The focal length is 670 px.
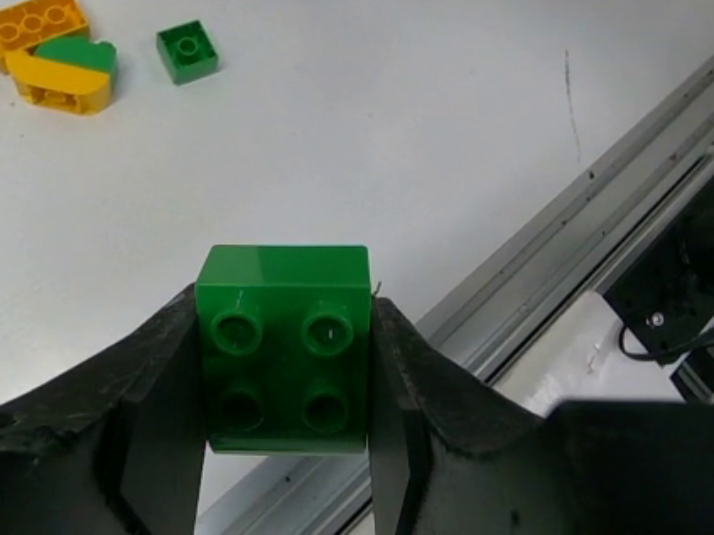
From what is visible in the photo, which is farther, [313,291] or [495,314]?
[495,314]

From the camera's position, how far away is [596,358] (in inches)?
19.41

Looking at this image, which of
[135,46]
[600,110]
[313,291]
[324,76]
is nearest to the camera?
[313,291]

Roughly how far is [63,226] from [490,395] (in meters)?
0.38

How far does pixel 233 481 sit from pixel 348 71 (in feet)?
0.98

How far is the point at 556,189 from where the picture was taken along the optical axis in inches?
20.65

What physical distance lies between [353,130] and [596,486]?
18.05 inches

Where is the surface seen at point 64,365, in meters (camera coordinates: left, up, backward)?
(0.175, -0.059, -0.389)

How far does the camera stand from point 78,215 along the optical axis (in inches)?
16.13

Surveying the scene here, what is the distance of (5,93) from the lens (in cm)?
41.2

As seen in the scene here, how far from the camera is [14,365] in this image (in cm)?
38.0

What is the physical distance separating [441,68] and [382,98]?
60mm

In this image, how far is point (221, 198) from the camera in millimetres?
441

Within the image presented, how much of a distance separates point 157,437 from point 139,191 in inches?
14.01

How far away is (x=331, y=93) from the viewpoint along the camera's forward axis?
1.585ft

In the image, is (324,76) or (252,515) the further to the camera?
(324,76)

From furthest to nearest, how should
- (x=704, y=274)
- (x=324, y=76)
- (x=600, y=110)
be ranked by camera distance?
(x=600, y=110) > (x=704, y=274) > (x=324, y=76)

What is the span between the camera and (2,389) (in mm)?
376

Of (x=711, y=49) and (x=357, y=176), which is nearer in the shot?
(x=357, y=176)

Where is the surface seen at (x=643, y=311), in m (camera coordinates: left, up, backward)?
(-0.214, -0.032, -0.510)

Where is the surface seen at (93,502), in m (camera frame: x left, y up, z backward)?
(0.028, -0.025, -0.070)

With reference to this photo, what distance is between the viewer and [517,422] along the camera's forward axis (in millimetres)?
78

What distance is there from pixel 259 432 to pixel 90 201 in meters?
0.33
